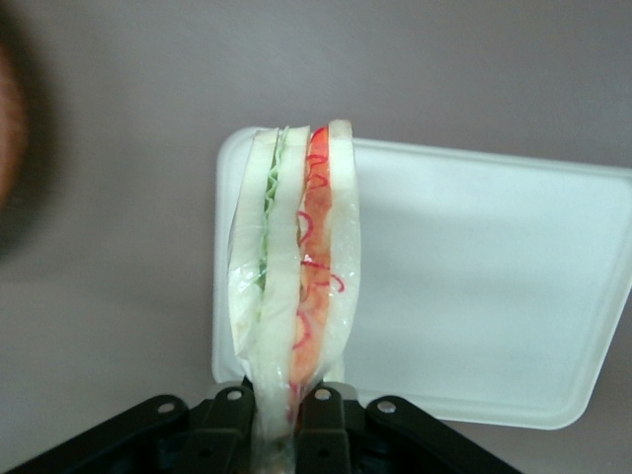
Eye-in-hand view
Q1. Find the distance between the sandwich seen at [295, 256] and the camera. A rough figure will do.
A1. 14 cm

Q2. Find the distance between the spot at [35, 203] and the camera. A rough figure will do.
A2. 34 cm

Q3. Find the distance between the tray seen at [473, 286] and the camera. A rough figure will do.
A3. 36 cm

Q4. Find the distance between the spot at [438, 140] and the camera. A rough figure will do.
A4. 32 cm

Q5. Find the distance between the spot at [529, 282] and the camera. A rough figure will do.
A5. 35 cm

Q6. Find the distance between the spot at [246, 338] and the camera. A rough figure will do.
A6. 13 cm

